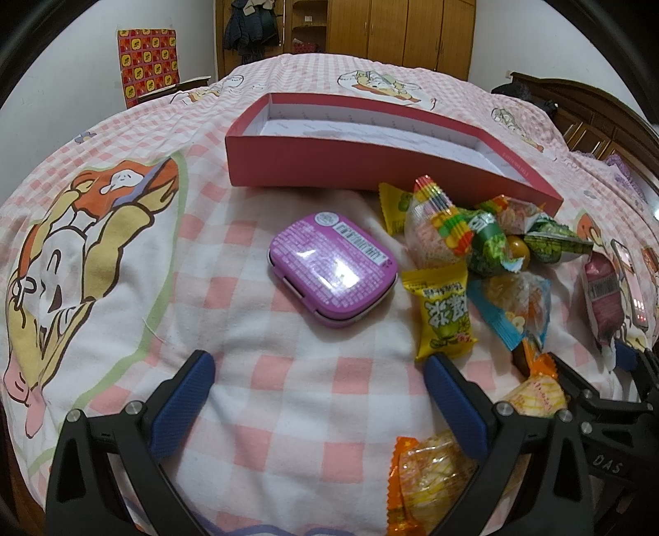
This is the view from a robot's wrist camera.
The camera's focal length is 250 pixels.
how far away is pixel <510, 298> from the camera in this shot
Tell me briefly. -> The depth is 10.2 centimetres.
Depth of pixel <263, 302> from the viewer? Tell me briefly. -> Close to 11.3 centimetres.
Distance to pixel <107, 227> exceeds distance to pixel <285, 350> by how much? Tell me briefly. -> Looks like 2.3 centimetres.
Please identify which of pixel <245, 81> and pixel <447, 120> is nearest the camera. Tell me briefly. -> It looks like pixel <447, 120> is nearer.
Pixel <107, 227> and pixel <285, 350>: distance? Tell me briefly. -> About 14.8 centimetres, straight-line.
Say the depth of pixel <372, 250>. Tell me briefly. -> Looks like 11.9 centimetres.
How far does pixel <447, 120> sit from pixel <510, 298>? Tell me briefly. -> Estimated: 24.8 centimetres.
